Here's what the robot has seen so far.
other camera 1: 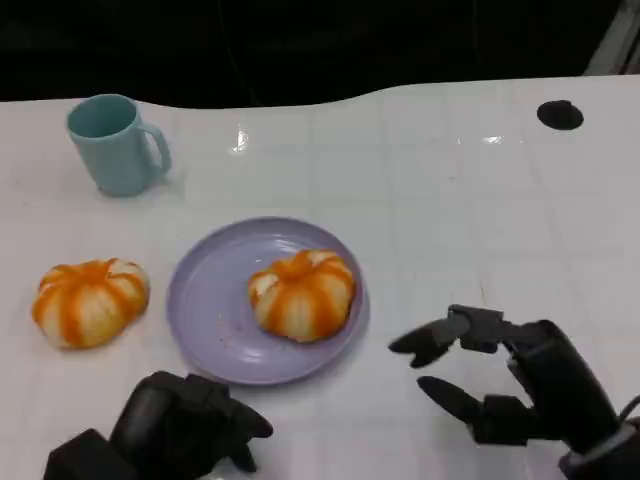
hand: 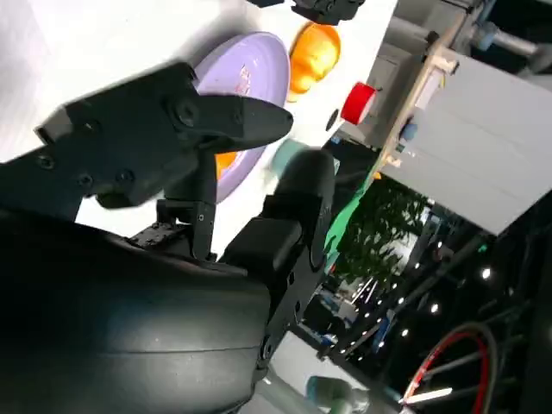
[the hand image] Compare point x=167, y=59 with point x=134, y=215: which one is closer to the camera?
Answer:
point x=167, y=59
